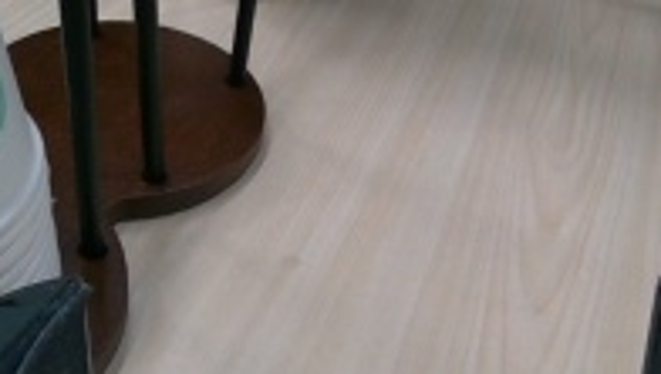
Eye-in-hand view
depth separation point [416, 122] to point [497, 28] (metres): 0.073
far object point [652, 122] vs point [21, 45]: point [652, 122]
depth of point [349, 116] (metres): 0.304
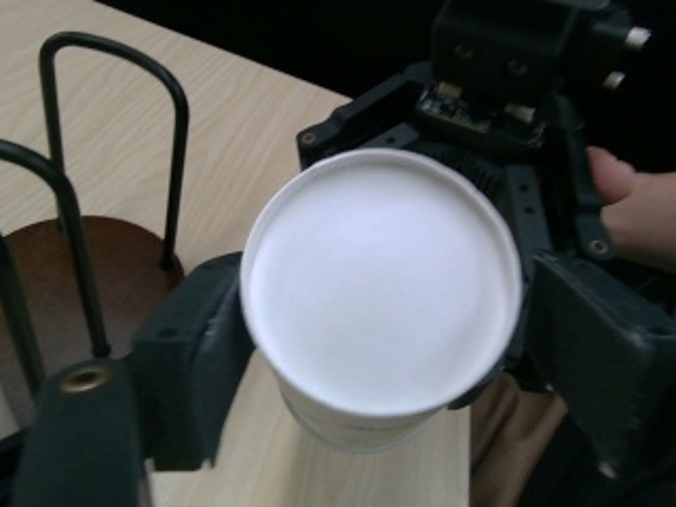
depth separation point [415, 182] to point [641, 203] (metres): 0.228
far object point [584, 412] vs point [584, 480]: point [584, 480]
depth of point [607, 455] (metres): 0.070
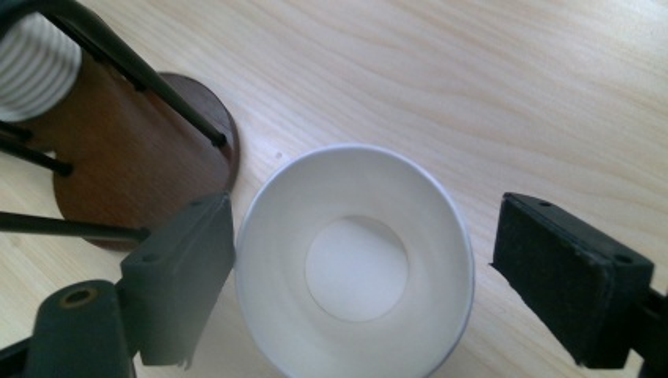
far object point [667, 122] vs point [141, 331]: point [667, 122]
depth of point [107, 101] (metres): 0.202
